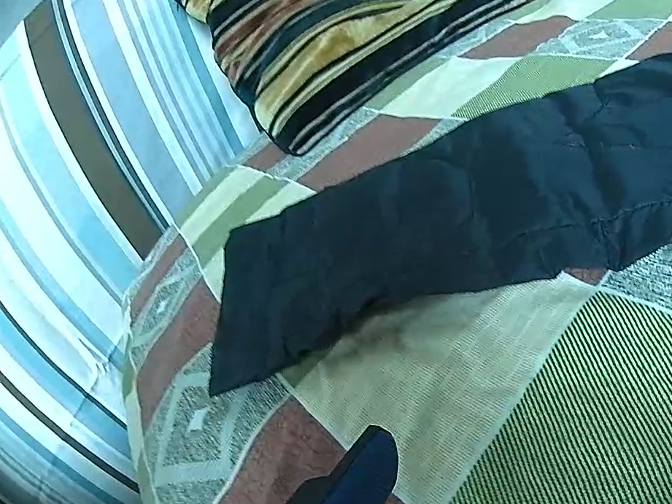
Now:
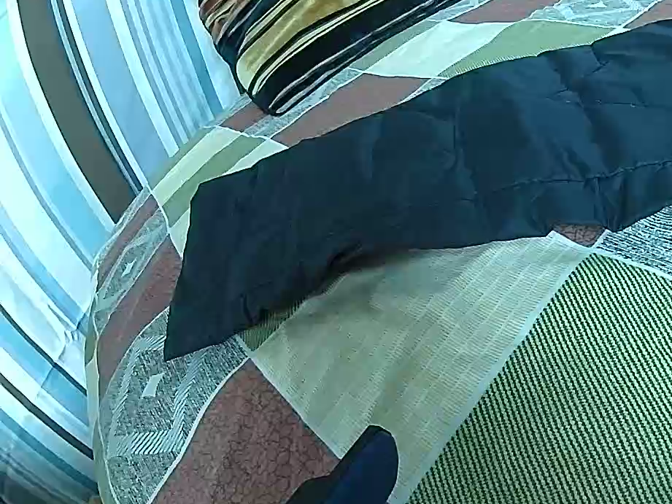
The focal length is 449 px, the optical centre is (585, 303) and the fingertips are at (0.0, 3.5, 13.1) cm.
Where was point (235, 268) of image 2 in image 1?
[273, 312]
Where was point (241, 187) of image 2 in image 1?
[272, 234]
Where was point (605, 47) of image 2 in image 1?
[606, 86]
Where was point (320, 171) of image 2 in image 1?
[346, 220]
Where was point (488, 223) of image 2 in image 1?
[503, 269]
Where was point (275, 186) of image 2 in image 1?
[304, 234]
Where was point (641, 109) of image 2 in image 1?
[641, 150]
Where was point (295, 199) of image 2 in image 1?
[324, 247]
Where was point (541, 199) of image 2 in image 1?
[550, 245]
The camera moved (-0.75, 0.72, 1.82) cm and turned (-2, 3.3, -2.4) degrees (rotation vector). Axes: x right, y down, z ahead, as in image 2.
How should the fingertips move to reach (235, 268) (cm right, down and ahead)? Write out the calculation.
Match in image 1: (273, 312)
Lens distortion: too large to triangulate
Depth by eye: about 16.3 cm
Right of the camera: about -16.4 cm
Down from the camera: about -1.7 cm
Offset = (right, down, depth) - fingertips = (-16.4, -1.7, 16.3) - (0.0, 3.5, 13.1) = (-16.4, -5.2, 3.2) cm
If I closed now, would that point be between the fingertips? no
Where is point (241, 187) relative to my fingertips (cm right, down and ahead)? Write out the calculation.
Match in image 1: (272, 234)
Lens distortion: too large to triangulate
Depth by eye: about 19.5 cm
Right of the camera: about -19.7 cm
Down from the camera: about -6.7 cm
Offset = (right, down, depth) - fingertips = (-19.7, -6.7, 19.5) - (0.0, 3.5, 13.1) = (-19.7, -10.2, 6.4) cm
If I closed now, would that point be between the fingertips? no
